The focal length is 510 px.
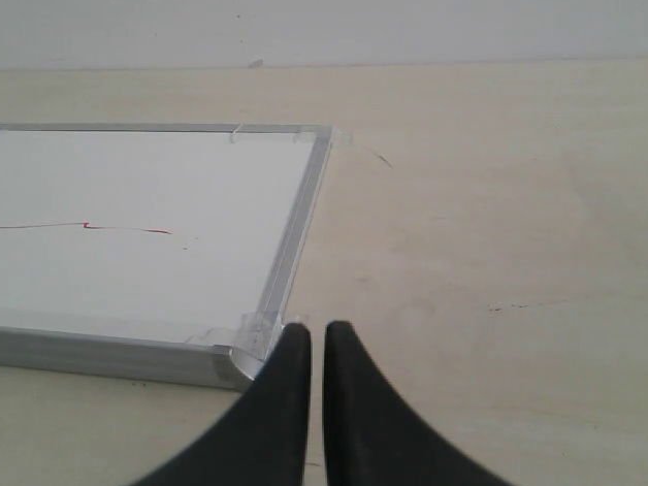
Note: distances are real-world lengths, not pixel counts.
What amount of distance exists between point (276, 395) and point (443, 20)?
61.1 centimetres

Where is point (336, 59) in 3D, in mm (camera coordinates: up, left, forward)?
(239, -17, 655)

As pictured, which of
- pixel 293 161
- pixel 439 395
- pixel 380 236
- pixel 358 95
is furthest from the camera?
pixel 358 95

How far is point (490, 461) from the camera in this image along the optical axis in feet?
0.859

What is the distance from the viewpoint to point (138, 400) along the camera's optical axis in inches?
12.18

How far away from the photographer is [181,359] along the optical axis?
11.89 inches

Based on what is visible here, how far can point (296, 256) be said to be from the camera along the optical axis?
0.387m

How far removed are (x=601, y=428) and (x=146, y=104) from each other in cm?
56.9

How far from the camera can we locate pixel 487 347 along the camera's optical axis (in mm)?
313

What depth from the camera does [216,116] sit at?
0.581m

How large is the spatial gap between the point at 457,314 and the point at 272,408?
0.271 m

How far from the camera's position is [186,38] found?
675 millimetres

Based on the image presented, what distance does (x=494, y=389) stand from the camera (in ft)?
0.955

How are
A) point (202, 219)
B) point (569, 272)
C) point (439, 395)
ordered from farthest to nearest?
1. point (202, 219)
2. point (569, 272)
3. point (439, 395)

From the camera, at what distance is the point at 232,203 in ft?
1.469

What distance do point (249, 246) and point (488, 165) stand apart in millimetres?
225

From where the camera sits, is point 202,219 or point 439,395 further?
point 202,219

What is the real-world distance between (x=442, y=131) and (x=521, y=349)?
264 mm

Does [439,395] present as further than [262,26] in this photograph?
No

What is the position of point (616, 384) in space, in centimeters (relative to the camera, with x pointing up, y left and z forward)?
(-7.8, -16.1, 28.7)

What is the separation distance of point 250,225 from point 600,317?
0.854ft

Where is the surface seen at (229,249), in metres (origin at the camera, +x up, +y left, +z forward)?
(-0.005, 0.075, 0.402)
